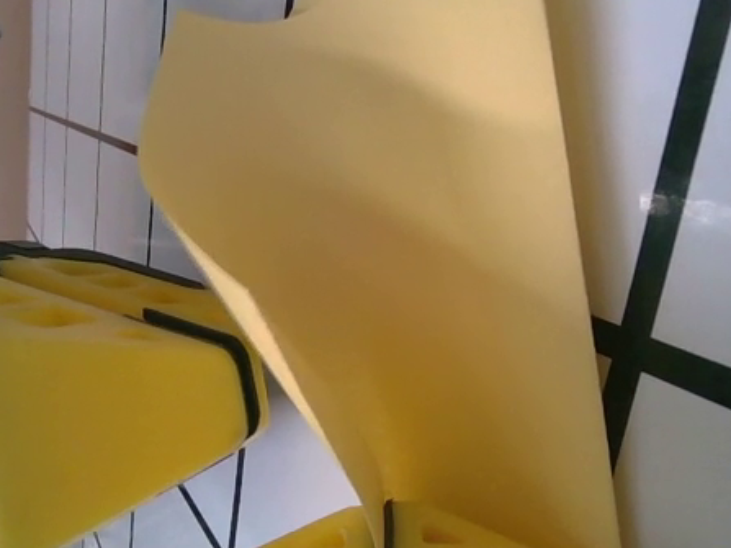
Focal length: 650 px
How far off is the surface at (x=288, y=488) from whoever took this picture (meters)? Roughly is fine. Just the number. 0.14
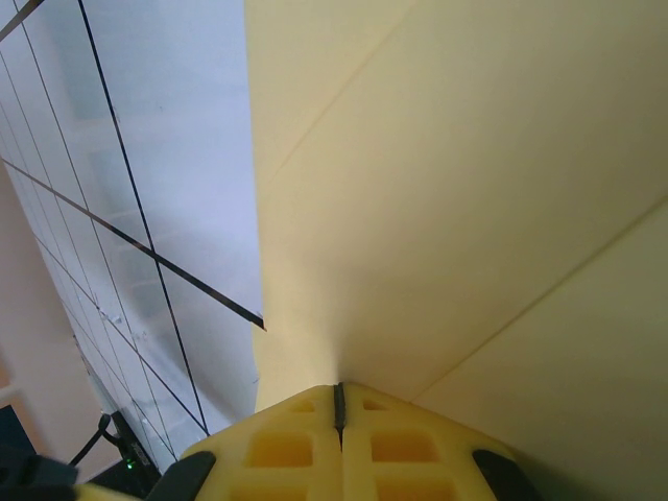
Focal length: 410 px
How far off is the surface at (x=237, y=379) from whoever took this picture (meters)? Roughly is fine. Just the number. 0.15
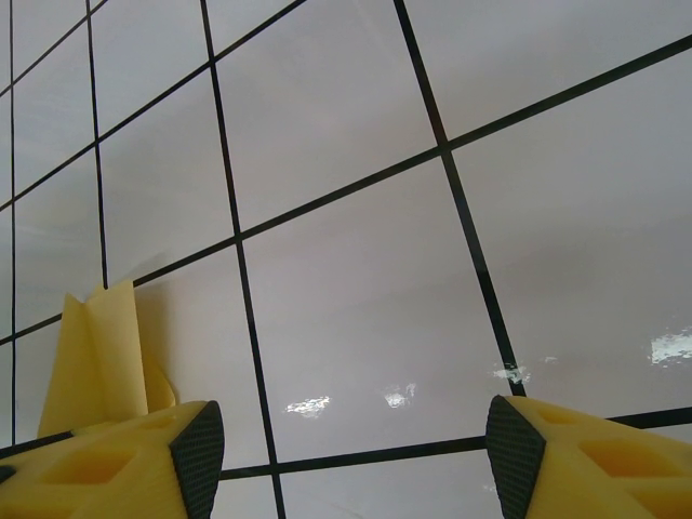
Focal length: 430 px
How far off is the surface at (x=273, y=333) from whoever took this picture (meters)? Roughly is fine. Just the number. 0.18
